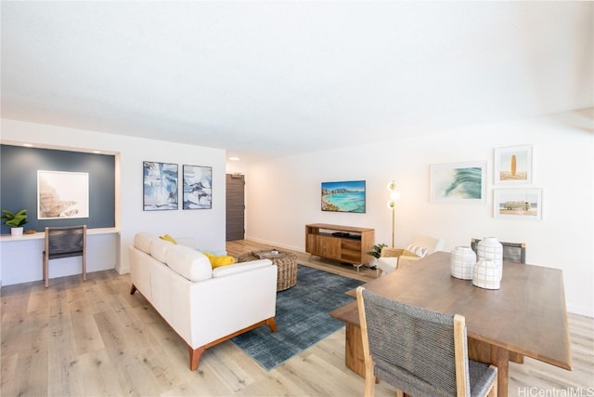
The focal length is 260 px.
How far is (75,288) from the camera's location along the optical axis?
3676 mm

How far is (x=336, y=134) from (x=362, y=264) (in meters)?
2.36

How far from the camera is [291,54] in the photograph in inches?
73.9

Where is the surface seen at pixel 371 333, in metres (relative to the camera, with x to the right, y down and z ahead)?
(0.35, 0.63, 1.21)

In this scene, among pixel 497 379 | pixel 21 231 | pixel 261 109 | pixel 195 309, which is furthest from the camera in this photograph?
pixel 21 231

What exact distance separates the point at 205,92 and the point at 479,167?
374cm

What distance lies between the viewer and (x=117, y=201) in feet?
14.9

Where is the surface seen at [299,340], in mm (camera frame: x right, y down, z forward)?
(22, 1331, 2418)

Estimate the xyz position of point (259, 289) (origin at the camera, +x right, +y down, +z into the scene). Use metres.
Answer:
(-0.35, 0.85, 2.40)

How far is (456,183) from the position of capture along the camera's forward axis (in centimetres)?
389

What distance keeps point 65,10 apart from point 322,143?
13.1 ft

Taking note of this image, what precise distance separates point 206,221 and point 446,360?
5099 mm

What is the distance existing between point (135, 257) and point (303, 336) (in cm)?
218

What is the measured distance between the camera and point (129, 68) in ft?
6.87

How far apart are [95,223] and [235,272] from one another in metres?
3.73

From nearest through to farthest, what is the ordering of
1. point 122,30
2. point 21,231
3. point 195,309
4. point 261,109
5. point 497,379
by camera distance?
point 497,379 < point 122,30 < point 195,309 < point 261,109 < point 21,231

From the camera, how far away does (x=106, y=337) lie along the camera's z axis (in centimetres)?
243

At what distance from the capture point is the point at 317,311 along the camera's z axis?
3008mm

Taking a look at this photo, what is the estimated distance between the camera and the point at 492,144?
359 cm

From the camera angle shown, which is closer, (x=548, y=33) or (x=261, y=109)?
(x=548, y=33)

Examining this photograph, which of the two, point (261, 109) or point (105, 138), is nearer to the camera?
point (261, 109)

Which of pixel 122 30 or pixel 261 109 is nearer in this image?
pixel 122 30

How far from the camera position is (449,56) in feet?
6.22
